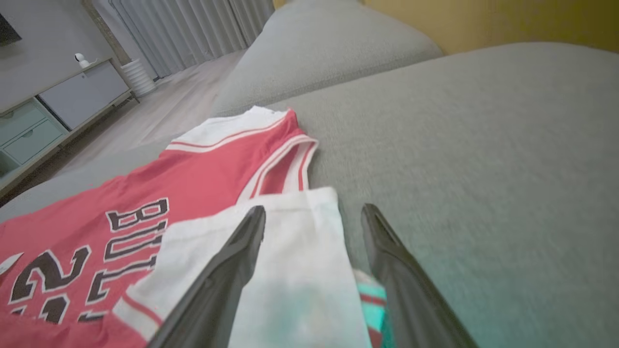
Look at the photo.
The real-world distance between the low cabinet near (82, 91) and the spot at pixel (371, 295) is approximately 290.3 centimeters.
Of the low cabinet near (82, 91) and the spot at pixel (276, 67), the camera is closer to the spot at pixel (276, 67).
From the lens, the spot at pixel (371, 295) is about 11.6 centimeters away.
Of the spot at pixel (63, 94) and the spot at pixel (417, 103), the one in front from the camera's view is the spot at pixel (417, 103).
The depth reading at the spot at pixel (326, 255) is 13.4 centimeters.
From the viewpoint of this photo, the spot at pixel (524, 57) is 25.7 centimeters away.
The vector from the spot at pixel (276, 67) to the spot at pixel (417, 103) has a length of 44.2 centimeters.
